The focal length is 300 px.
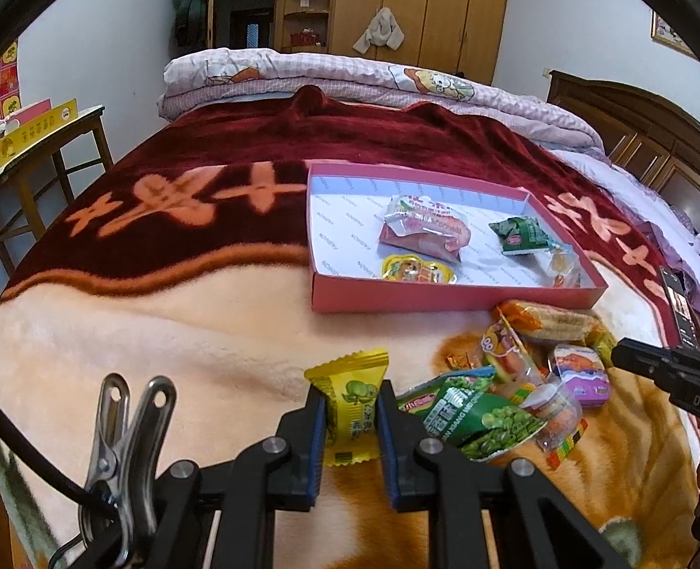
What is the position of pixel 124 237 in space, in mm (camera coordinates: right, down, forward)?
(-220, -51, 234)

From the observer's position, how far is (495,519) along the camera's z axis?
0.06 metres

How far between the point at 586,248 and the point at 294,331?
409 mm

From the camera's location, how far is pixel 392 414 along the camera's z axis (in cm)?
9.3

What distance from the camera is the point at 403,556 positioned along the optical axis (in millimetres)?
93

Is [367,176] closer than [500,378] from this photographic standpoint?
No

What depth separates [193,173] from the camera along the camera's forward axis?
31.1 centimetres

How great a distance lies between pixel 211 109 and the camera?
2.180 ft

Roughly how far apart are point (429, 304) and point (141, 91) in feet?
7.95

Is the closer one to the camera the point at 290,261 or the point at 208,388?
the point at 208,388

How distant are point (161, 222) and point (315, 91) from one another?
602 mm

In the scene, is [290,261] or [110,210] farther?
[110,210]

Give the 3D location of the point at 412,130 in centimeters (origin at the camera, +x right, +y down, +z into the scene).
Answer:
(13.8, -34.3, 60.0)

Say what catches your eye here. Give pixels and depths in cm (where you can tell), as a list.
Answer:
- wooden side table [25, 156]
- folded quilt [360, 80]: 84.6 cm
- pink box [439, 296]: 18.8 cm
- phone [678, 304]
- green pea bag [479, 417]: 11.6 cm
- yellow candy packet [353, 392]: 10.5 cm

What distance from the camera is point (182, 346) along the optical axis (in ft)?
0.53

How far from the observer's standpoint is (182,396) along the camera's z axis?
140mm

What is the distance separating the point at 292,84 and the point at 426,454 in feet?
3.44

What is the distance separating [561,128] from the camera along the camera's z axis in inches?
38.31
